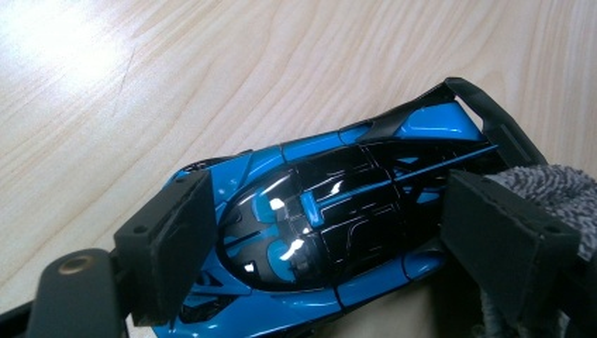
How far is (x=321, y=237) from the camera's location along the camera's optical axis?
0.310 ft

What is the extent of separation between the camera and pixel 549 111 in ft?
0.54

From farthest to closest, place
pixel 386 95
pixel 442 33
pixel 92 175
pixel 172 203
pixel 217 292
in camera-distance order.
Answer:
1. pixel 442 33
2. pixel 386 95
3. pixel 92 175
4. pixel 217 292
5. pixel 172 203

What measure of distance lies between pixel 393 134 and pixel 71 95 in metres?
0.15

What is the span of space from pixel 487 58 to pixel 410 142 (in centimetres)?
11.1

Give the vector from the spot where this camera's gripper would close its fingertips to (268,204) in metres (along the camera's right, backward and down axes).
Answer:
(-0.020, 0.009, 0.005)

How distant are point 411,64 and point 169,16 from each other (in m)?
0.14

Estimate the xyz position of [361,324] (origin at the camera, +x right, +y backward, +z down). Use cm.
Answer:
(2.3, -11.4, 5.8)

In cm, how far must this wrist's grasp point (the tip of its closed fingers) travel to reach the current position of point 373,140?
2.6

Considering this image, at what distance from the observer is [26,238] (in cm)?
11.8

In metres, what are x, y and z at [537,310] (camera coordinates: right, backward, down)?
(0.047, -0.060, 0.028)

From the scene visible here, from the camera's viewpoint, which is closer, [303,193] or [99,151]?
[303,193]

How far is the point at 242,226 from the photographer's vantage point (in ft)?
0.34

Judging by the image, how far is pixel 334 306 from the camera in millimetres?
95

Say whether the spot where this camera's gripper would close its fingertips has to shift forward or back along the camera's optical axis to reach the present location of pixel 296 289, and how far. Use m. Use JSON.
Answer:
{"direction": "back", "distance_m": 0.018}

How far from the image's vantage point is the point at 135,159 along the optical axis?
13.6 cm

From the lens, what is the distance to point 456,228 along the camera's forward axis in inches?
3.17

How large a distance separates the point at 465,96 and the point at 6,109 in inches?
8.06

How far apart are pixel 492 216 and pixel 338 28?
0.15 m

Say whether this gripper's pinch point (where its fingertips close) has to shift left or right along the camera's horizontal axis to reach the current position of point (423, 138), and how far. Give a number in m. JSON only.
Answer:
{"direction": "right", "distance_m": 0.039}

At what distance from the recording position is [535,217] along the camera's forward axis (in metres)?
0.06

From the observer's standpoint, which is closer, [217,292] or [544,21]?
[217,292]

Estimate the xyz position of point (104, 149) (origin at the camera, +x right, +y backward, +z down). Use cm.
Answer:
(-8.7, -13.7, -0.9)

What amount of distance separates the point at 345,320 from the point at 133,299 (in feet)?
0.26

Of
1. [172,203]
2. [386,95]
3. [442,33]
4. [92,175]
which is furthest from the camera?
[442,33]

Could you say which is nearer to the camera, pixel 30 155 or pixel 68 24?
pixel 30 155

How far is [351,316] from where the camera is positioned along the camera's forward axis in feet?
0.38
